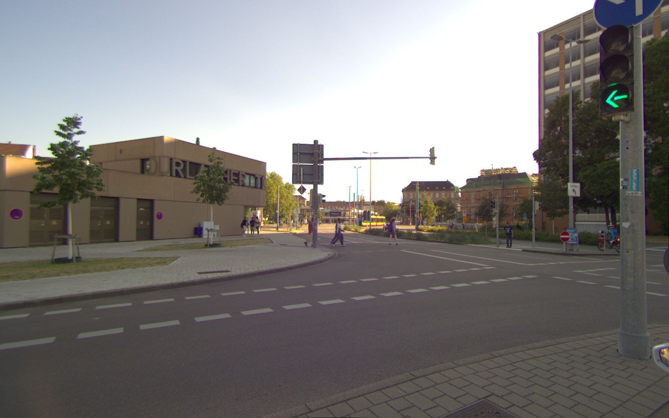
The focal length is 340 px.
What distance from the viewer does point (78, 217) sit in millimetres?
20432

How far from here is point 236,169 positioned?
1319 inches

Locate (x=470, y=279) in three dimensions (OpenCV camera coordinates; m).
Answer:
(3.30, 1.61, 8.50)

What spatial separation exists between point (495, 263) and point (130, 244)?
18.9 meters

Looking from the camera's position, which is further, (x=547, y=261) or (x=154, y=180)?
(x=154, y=180)

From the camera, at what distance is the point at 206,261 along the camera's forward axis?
1200 cm

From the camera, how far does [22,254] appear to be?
49.9 feet

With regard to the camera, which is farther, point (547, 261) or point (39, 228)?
point (39, 228)

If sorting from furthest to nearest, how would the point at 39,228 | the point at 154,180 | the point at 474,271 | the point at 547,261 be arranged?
the point at 154,180, the point at 39,228, the point at 547,261, the point at 474,271

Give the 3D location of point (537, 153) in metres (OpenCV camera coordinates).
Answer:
(23.80, -6.60, 40.71)

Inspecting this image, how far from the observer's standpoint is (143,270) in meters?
9.56

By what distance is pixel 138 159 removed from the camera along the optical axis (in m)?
26.8

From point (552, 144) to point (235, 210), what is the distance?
3505 centimetres

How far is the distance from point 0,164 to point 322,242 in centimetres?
1748

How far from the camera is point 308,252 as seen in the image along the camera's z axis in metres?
14.7

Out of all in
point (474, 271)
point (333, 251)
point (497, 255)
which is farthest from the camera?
point (333, 251)

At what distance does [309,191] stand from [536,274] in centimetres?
1362

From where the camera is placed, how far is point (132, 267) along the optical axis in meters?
10.5

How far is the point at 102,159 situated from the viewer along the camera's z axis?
93.5 ft

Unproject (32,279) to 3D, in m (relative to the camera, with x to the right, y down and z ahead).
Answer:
(-7.29, 1.57, 8.23)

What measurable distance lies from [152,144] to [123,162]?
3.50 m

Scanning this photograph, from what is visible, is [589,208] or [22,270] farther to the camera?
[589,208]

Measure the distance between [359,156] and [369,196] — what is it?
55947 mm
